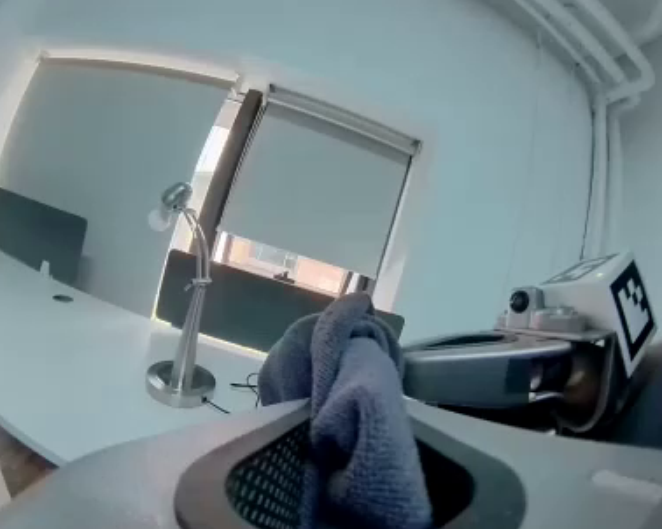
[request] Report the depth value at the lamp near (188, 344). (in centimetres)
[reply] It's about 49.9 cm away.
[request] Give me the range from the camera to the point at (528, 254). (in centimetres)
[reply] The depth is 105.8 cm.
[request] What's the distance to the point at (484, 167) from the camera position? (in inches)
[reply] I'd say 39.7 in.
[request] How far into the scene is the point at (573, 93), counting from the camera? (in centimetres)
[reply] Close to 111.8 cm.
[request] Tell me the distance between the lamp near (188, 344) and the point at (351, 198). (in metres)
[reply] Around 0.846 m.
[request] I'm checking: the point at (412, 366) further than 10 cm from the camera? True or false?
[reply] true
